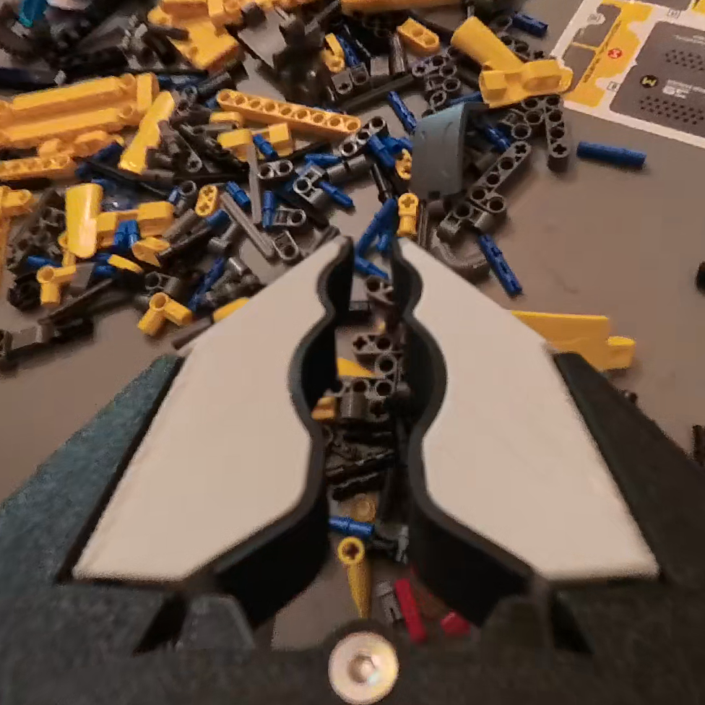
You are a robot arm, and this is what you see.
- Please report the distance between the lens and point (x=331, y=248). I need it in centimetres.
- 13cm
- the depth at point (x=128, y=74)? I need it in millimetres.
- 265mm
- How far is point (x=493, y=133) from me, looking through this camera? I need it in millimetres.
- 214mm
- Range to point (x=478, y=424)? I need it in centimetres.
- 8cm
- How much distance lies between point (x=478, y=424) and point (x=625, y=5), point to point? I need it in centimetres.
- 23cm
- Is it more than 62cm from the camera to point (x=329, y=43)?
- no
